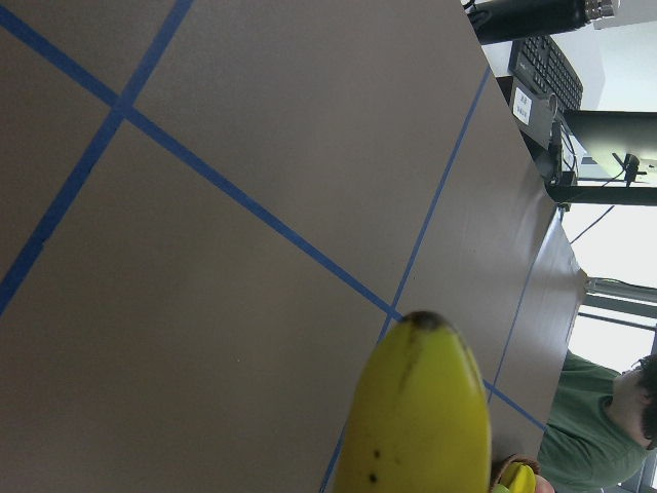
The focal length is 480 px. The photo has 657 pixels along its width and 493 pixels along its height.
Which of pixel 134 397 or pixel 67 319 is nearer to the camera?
pixel 67 319

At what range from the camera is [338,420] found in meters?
0.551

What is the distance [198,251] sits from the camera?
0.384 metres

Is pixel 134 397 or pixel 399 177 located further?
pixel 399 177

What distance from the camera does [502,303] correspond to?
2.817 ft

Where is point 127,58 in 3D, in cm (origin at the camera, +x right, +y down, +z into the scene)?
(-13.7, -13.0, 32.4)

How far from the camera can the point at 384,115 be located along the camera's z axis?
537mm

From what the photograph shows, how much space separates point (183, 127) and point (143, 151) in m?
0.037

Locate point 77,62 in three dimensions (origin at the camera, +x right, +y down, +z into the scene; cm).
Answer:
(-15.9, -11.8, 30.1)

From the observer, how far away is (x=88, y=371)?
1.091 ft

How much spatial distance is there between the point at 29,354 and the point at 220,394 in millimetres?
163

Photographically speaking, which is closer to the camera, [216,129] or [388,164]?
[216,129]

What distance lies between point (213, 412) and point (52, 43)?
0.305 meters

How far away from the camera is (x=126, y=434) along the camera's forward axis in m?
0.360

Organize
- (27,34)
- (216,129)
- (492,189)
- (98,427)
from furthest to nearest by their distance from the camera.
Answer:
(492,189) → (216,129) → (98,427) → (27,34)

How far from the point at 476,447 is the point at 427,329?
3.3cm

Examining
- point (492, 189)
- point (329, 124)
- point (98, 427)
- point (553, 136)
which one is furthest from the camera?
point (553, 136)

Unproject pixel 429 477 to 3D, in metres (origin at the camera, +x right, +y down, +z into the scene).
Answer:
(0.024, 0.055, 0.114)

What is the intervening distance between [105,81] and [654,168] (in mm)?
1093

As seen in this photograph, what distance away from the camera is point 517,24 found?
2.601ft

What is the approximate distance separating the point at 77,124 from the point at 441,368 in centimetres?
28.9

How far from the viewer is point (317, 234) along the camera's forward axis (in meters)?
0.483

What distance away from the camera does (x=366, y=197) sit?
1.751 ft
